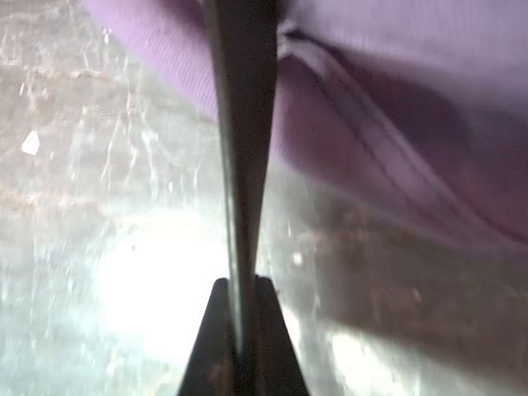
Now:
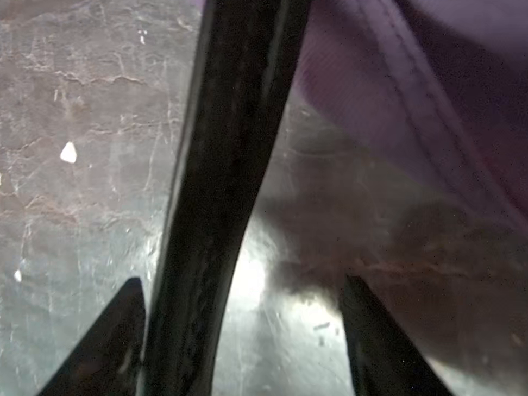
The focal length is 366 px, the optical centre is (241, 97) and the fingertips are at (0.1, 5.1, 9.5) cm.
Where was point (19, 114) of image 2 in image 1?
out of view
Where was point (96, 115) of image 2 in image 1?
[60, 107]
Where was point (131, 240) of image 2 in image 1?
[87, 224]
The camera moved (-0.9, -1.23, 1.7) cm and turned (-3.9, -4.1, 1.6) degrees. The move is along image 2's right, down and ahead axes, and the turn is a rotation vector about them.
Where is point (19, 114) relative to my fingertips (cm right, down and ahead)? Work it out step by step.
In image 1: out of view, so can't triangulate
Depth ≈ 17.5 cm
Right of the camera = (x − centre x) × depth / focal length = (19 − 241) × 17.5 / 366 = -10.6 cm
Down from the camera = (y − centre y) × depth / focal length = (114 − 97) × 17.5 / 366 = 0.8 cm
Offset = (right, down, depth) − fingertips = (-10.6, 0.8, 17.5) − (0.1, 5.1, 9.5) = (-10.7, -4.3, 8.0) cm
Is that point where the fingertips would close? no
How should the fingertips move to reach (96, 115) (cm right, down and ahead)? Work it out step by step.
In image 1: (60, 107)
Lens distortion: small
With the camera's turn undone = (60, 107) rotated by (3.9, 4.1, -1.6) degrees = (92, 87)
Shift in y = 87 − 115 = -28 px
Pixels from centre = 87 − 97 = -10 px
Depth = (focal length × move down − pixels from centre × move ahead) / shift = (366 × (-1.23) − (-10) × 1.7) / (-28) = (-450.18 − (-17)) / (-28) = -433.18 / (-28) = 15.5 cm
Right of the camera = (x − centre x) × depth / focal length = (96 − 241) × 15.5 / 366 = -6.1 cm
Down from the camera = (y − centre y) × depth / focal length = (115 − 97) × 15.5 / 366 = 0.8 cm
Offset = (right, down, depth) − fingertips = (-6.1, 0.8, 15.5) − (0.1, 5.1, 9.5) = (-6.2, -4.3, 6.0) cm
Is that point where the fingertips would close? no
